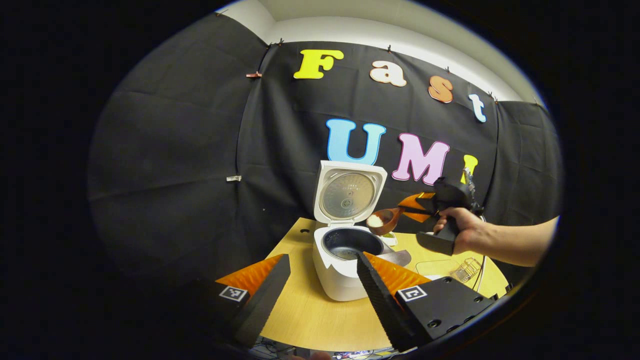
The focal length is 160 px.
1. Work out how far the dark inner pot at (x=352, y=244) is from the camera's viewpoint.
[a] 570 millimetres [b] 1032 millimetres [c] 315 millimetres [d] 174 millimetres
a
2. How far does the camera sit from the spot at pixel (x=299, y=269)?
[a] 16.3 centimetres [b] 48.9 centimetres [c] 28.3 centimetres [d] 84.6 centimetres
b
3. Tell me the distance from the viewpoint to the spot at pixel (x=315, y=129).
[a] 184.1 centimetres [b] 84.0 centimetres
b
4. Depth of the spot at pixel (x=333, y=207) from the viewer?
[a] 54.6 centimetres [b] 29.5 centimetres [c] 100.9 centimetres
a
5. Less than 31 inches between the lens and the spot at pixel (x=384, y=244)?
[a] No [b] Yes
b
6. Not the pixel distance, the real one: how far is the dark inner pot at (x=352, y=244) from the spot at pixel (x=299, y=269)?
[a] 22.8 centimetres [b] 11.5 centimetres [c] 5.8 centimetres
a
